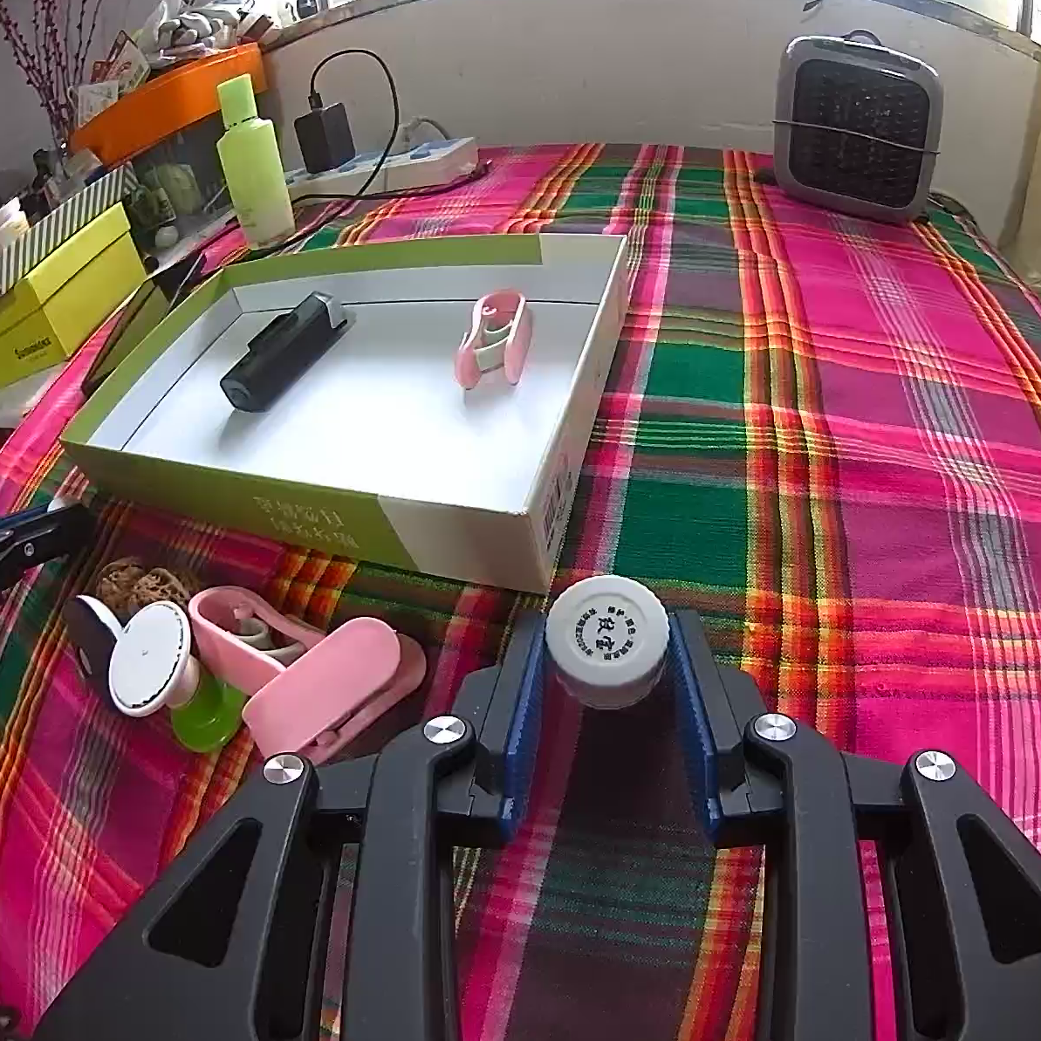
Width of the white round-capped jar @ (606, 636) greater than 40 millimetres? Nope
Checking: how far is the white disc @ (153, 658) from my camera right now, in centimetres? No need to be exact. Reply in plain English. From where the picture was taken, the white disc @ (153, 658) is about 10 centimetres away.
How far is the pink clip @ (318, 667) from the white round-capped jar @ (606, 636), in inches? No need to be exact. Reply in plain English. The actual distance between the pink clip @ (318, 667) and the white round-capped jar @ (606, 636) is close to 3 inches.
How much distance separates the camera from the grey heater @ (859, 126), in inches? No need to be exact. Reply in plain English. From where the picture was taken, the grey heater @ (859, 126) is about 11 inches away.
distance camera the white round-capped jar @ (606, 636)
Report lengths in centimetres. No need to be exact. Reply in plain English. The white round-capped jar @ (606, 636) is at a depth of 11 centimetres.
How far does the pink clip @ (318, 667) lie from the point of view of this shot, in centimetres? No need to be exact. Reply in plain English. Relative to the camera, the pink clip @ (318, 667) sits at a depth of 11 centimetres.
